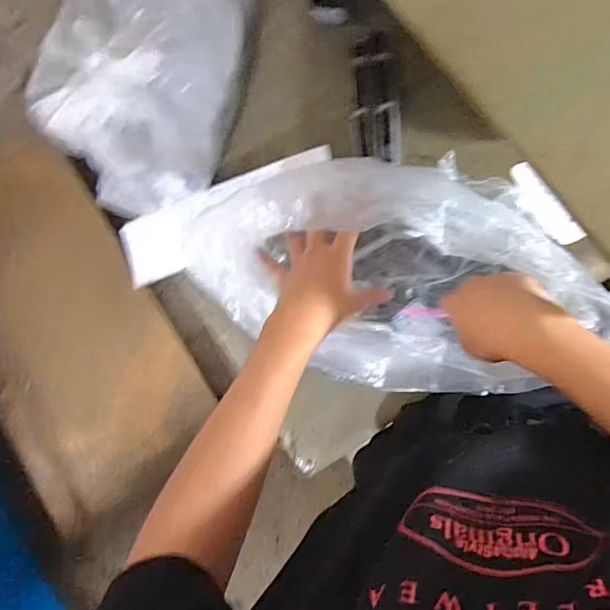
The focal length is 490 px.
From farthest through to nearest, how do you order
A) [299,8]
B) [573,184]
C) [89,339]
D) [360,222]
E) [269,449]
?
[89,339], [299,8], [360,222], [269,449], [573,184]

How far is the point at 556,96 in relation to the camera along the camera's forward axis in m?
0.336

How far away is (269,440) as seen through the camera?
0.423 meters

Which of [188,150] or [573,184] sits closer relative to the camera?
[573,184]

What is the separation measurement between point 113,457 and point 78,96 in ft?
3.715

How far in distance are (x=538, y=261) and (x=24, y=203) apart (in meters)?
1.741

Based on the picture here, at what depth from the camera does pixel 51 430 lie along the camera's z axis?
152.8 cm

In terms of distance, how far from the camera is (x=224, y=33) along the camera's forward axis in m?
0.617

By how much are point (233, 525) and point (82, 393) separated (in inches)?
50.05

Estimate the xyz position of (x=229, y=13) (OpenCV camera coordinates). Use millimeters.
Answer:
(-92, -372, 623)

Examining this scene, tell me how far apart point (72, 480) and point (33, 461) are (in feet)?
0.409

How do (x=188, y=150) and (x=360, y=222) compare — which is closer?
(x=360, y=222)

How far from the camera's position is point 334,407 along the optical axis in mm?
640

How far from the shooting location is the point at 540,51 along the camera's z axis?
344mm

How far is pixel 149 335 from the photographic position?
150.5 centimetres

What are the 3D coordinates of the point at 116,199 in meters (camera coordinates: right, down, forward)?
(-0.260, -0.151, 0.724)

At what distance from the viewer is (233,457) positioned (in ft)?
1.302

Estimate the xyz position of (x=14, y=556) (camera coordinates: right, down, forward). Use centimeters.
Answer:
(-77.3, 67.6, 148.5)

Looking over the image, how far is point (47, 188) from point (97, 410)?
0.765 meters

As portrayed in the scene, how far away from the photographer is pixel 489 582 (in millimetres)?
254

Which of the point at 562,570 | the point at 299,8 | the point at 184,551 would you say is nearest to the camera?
the point at 562,570

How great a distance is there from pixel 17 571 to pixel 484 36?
1.700m

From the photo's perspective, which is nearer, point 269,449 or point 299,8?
point 269,449
